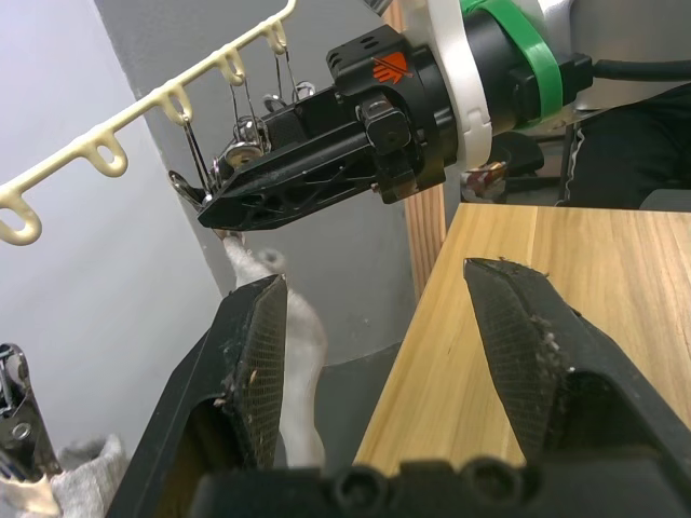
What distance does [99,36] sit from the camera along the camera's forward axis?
67.1 centimetres

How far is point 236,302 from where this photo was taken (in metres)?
0.082

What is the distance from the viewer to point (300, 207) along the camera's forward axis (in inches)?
6.25

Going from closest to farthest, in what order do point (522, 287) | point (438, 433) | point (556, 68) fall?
point (522, 287) < point (556, 68) < point (438, 433)

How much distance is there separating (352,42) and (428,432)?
0.268m

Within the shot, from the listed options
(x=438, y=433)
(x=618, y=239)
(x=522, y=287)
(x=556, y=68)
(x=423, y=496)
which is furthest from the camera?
(x=618, y=239)

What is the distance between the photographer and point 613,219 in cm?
45.7

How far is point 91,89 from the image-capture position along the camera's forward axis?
68.2 cm

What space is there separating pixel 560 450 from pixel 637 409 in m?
0.015

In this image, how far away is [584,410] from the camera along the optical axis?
6.5 centimetres

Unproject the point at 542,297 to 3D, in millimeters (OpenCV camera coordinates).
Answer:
(34, 7, 77)

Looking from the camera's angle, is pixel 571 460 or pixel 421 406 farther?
pixel 421 406

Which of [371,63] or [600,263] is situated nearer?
[371,63]

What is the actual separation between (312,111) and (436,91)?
0.053m

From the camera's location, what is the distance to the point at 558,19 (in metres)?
0.153

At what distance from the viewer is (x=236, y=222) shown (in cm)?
16.1

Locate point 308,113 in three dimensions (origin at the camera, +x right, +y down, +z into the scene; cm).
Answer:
(-1.8, -5.8, 17.4)

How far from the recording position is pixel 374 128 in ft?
0.459

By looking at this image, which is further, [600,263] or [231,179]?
[600,263]

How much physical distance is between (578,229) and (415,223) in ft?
0.705

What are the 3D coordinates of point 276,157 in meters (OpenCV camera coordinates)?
(-0.026, -0.035, 0.148)

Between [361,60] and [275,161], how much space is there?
48mm

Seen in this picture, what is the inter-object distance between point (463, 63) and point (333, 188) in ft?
0.201
